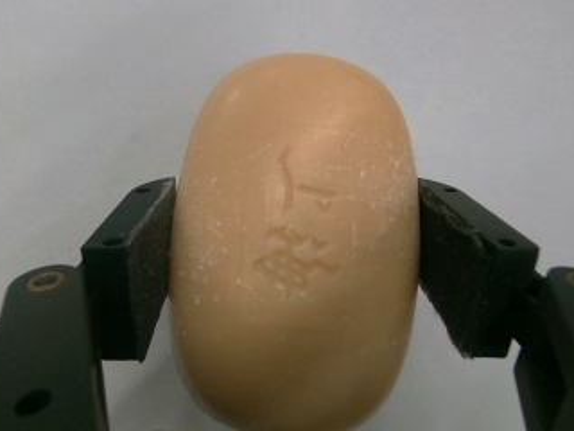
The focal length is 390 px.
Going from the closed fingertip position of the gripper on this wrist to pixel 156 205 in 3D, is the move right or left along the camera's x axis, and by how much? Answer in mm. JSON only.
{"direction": "left", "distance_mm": 28}

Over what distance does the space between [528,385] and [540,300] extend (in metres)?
0.015

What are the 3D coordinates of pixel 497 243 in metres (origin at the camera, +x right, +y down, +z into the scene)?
(0.039, 0.005, 0.074)

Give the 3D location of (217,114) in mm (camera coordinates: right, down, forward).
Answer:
(-17, -25, 94)

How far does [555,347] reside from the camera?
0.063 meters

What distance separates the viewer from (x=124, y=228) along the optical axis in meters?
0.076

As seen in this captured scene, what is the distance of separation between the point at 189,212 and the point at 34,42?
10.5cm

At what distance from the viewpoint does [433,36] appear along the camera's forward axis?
153 mm

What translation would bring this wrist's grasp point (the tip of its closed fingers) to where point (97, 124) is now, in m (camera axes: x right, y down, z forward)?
(-0.065, -0.027, 0.024)

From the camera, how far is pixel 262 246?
0.079 metres

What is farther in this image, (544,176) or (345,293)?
(544,176)

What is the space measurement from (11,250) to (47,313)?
7.7 cm

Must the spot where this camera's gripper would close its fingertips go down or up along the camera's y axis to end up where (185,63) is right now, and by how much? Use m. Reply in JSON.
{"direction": "up", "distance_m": 0.051}

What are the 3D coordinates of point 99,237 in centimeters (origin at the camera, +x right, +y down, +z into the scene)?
(-3.6, 0.4, 7.3)

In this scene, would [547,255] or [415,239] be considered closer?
[415,239]

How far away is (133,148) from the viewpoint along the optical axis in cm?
13.1

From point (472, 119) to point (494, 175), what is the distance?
2.2cm

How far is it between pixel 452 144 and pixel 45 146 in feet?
0.471

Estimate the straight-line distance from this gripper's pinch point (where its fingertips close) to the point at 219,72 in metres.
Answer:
0.062

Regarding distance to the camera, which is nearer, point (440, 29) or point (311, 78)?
point (311, 78)

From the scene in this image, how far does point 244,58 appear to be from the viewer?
14.3 centimetres

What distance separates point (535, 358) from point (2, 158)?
15.7cm

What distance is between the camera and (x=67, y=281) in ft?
0.231

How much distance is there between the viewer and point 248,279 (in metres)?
0.077

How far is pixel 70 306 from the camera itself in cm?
6.4
